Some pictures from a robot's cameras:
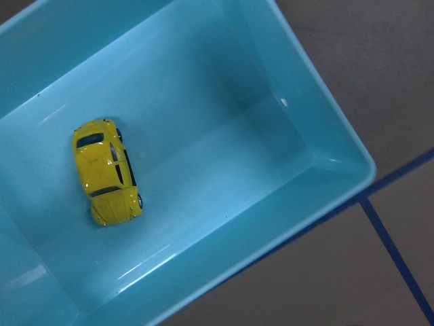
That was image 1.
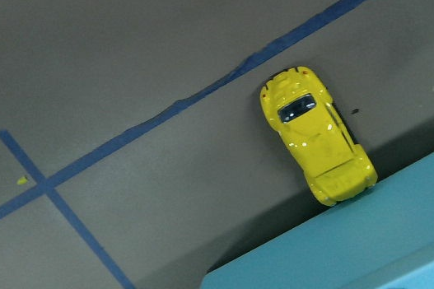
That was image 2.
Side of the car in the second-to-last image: left.
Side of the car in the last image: right.
